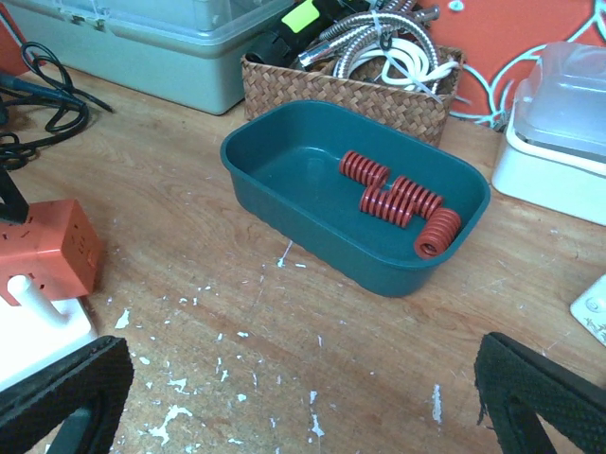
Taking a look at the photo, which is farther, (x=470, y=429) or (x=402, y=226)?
(x=402, y=226)

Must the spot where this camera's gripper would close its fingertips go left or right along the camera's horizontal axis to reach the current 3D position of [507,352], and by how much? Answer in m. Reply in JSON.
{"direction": "right", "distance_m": 0.045}

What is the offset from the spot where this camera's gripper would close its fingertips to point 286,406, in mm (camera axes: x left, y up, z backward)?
(11, -96, -165)

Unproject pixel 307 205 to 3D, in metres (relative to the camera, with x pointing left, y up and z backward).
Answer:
(-0.008, 0.021, -0.399)

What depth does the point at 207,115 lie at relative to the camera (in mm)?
522

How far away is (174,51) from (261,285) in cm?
32.5

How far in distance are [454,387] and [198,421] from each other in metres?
0.188

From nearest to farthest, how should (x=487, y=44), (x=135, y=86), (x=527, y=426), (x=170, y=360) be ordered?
(x=527, y=426), (x=170, y=360), (x=487, y=44), (x=135, y=86)

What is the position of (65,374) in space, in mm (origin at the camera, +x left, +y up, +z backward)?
(46, -29, -72)

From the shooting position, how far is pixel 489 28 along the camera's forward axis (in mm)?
491

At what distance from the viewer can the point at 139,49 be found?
0.484 m

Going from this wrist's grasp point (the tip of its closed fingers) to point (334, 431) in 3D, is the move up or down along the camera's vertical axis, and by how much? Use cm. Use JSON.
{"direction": "down", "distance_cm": 10.9}

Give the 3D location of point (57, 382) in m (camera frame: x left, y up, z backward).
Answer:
(0.046, -0.030, -0.069)

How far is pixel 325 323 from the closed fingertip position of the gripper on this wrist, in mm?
218

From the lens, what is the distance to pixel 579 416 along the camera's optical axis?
2.39 inches

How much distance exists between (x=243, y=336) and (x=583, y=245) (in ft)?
1.167

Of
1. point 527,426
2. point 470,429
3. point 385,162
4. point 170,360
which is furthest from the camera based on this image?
point 385,162

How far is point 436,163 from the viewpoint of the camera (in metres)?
0.374

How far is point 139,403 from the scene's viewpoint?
25.8cm

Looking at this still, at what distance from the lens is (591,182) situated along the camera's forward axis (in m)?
0.366

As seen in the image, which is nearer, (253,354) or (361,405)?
(361,405)

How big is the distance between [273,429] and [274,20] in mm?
495

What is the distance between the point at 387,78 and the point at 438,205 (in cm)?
17.0

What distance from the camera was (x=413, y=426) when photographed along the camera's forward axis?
254 mm

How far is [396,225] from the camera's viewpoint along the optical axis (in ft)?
1.250

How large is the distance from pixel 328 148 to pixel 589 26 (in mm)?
348
